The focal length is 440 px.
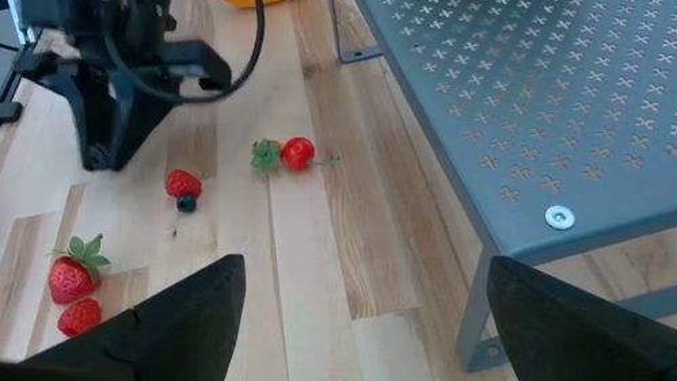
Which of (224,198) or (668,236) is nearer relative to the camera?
(668,236)

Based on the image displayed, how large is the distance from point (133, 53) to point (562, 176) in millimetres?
292

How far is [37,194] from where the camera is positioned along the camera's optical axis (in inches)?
14.84

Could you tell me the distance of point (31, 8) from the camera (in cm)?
29.1

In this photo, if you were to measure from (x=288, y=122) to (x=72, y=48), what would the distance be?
176mm

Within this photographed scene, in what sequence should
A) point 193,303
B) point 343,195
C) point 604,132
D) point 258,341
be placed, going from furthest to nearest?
point 343,195 → point 258,341 → point 604,132 → point 193,303

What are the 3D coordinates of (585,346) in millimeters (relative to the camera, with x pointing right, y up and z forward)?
(41, -26, 73)

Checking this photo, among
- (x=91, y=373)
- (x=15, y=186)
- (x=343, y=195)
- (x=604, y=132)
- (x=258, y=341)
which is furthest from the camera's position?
(x=15, y=186)

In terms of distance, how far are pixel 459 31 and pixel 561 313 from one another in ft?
0.557

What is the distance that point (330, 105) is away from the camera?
1.309ft

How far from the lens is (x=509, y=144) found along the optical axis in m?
0.171

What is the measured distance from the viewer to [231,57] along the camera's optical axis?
46.7cm

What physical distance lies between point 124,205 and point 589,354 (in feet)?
1.170

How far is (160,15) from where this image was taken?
1.067 ft

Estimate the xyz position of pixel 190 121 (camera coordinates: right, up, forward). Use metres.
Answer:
(-0.138, 0.064, 0.411)

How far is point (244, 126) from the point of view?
1.301 ft

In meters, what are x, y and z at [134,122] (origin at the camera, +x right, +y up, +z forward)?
(-0.157, 0.052, 0.338)

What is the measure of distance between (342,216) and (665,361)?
265 millimetres

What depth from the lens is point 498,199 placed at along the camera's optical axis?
0.512ft

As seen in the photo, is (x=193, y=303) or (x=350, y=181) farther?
(x=350, y=181)

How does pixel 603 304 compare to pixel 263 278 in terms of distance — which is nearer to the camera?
pixel 603 304

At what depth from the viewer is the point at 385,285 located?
0.284 meters

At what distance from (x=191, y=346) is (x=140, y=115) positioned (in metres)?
0.305
